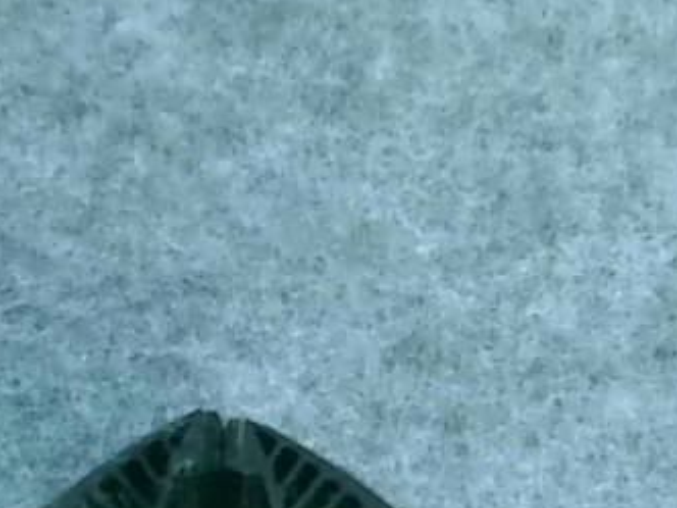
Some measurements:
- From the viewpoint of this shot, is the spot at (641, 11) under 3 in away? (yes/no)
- no
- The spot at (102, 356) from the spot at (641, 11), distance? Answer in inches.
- about 4.3 in
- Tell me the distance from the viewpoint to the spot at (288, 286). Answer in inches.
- about 5.8 in
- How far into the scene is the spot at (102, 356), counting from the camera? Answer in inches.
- about 5.6 in
